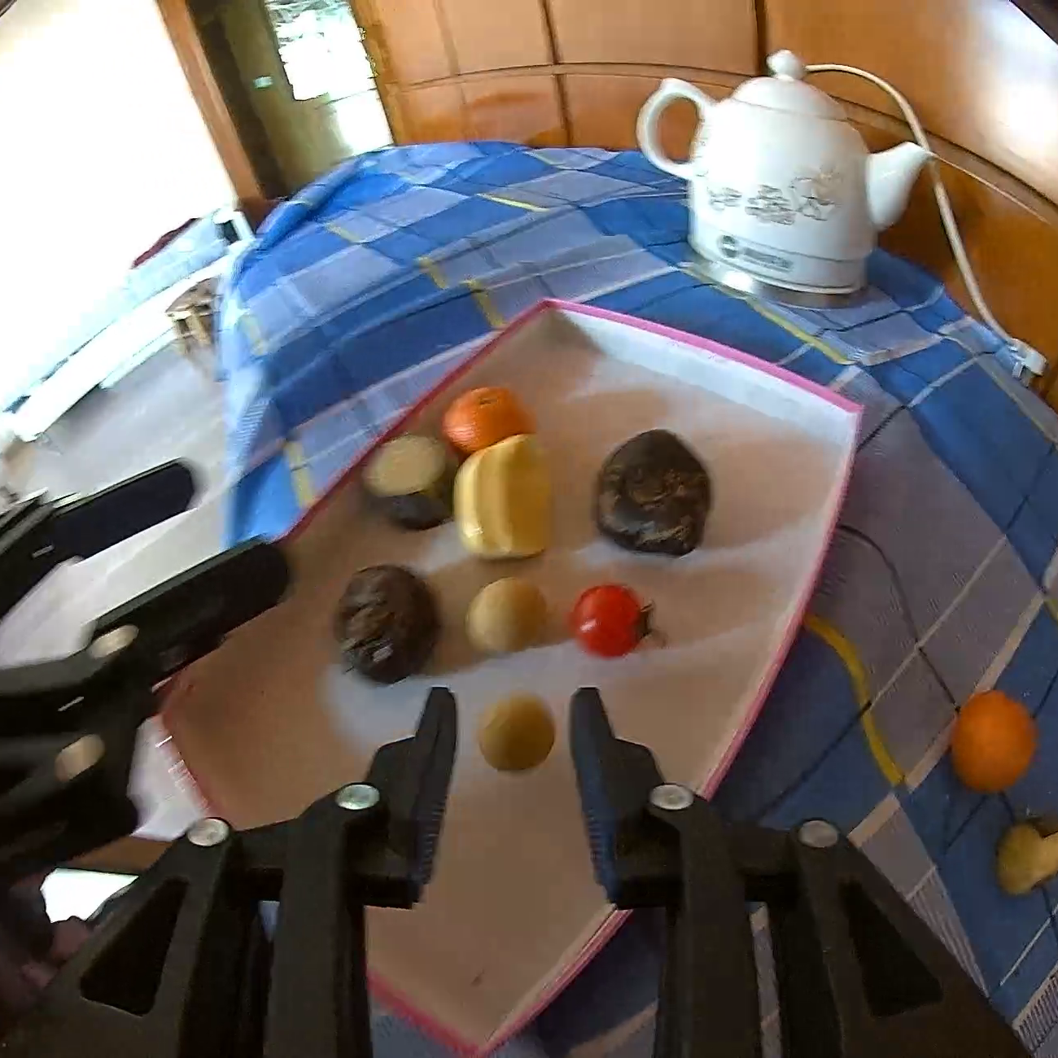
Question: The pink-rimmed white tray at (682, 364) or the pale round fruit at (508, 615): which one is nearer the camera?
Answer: the pale round fruit

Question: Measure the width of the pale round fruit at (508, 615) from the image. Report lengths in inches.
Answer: roughly 1.2 inches

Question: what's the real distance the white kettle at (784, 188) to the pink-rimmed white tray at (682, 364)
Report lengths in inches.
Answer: roughly 6.4 inches

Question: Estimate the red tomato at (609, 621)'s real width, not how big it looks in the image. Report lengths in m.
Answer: roughly 0.027 meters

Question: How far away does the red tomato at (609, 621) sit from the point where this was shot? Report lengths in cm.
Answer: roughly 16.3 centimeters

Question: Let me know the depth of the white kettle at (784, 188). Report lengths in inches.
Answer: roughly 8.5 inches

